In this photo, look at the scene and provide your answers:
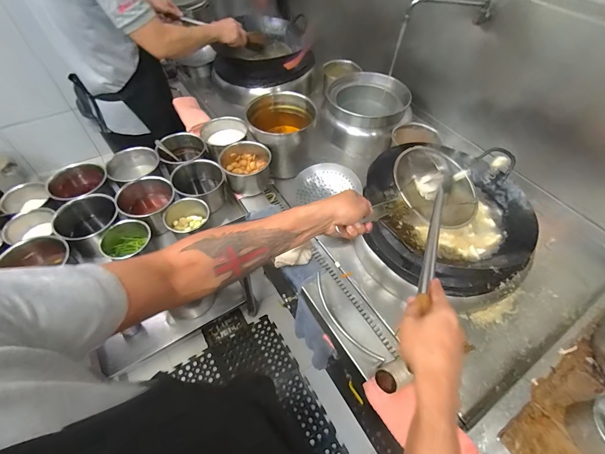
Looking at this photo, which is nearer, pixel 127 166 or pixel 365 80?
pixel 127 166

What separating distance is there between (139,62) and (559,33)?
4.475ft

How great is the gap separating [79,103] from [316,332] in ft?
7.13

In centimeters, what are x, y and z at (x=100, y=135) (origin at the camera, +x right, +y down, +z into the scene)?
(-138.5, -62.7, 204.9)

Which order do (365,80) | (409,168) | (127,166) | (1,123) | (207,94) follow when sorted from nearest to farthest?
(409,168) < (127,166) < (365,80) < (207,94) < (1,123)

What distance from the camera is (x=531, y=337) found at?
79.3cm

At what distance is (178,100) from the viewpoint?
3.824 ft

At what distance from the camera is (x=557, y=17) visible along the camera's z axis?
35.68 inches

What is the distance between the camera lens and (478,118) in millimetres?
1138

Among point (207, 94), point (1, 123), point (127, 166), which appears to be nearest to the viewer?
point (127, 166)

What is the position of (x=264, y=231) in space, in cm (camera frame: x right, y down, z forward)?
(-5.5, 0.7, 43.2)

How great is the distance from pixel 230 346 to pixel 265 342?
0.17 m

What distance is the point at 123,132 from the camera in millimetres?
1164

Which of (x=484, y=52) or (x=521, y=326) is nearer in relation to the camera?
(x=521, y=326)

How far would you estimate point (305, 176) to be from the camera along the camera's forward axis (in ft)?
3.30

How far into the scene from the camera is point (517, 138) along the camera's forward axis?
108.4 cm

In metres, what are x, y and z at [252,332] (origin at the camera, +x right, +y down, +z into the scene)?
(-0.246, 0.518, 1.459)

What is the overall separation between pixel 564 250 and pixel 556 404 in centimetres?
51.7

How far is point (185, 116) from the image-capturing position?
1.18 meters

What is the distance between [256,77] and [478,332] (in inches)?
49.20

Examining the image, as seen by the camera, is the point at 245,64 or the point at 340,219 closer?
the point at 340,219

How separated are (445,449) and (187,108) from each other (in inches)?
50.16

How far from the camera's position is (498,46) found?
1012 millimetres
